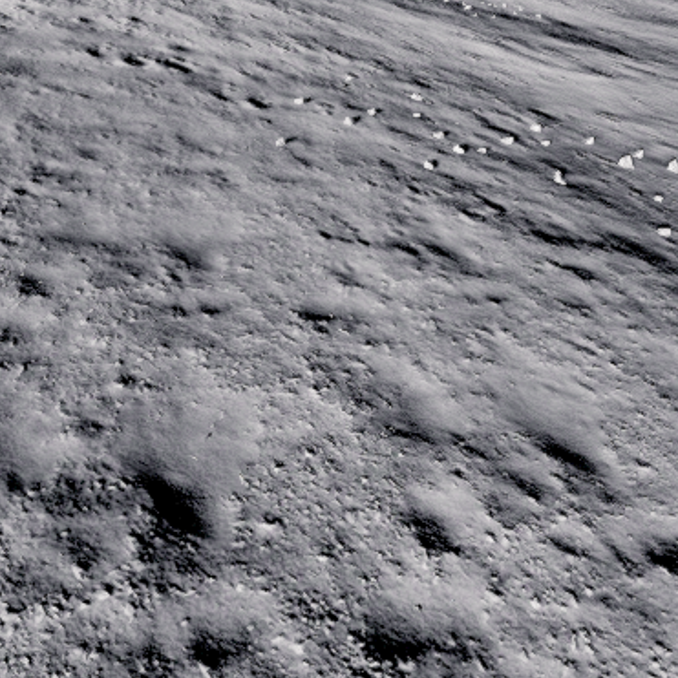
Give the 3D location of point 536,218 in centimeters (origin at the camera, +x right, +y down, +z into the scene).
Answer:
(394, -241, 1102)

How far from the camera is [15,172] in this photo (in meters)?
10.2

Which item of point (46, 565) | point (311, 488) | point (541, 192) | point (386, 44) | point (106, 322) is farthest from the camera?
point (386, 44)

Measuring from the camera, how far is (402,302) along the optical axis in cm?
847

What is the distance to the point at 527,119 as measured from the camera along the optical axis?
15866mm

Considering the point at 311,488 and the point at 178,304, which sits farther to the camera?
the point at 178,304

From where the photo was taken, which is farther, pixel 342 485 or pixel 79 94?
pixel 79 94

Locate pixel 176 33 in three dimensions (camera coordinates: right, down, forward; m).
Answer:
(-5.08, -9.64, 17.70)

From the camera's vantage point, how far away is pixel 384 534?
226 inches

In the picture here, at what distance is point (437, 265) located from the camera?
9.31 m

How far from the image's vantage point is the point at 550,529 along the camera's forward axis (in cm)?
590

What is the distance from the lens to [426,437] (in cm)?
662

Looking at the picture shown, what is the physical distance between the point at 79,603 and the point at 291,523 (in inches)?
67.0

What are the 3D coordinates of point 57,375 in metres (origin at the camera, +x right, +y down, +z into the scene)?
(-2.99, 0.32, 6.85)

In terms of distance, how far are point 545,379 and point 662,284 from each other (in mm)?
3903

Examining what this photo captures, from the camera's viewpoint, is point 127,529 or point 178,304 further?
point 178,304

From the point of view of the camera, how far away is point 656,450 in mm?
6743

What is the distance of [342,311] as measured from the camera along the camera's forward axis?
322 inches

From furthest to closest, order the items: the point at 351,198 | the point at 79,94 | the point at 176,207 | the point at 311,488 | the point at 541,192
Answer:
the point at 79,94 > the point at 541,192 > the point at 351,198 > the point at 176,207 > the point at 311,488

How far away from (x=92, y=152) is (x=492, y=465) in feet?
30.0

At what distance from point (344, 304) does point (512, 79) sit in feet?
50.4

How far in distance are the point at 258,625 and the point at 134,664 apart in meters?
0.88

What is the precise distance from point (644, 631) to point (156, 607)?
159 inches
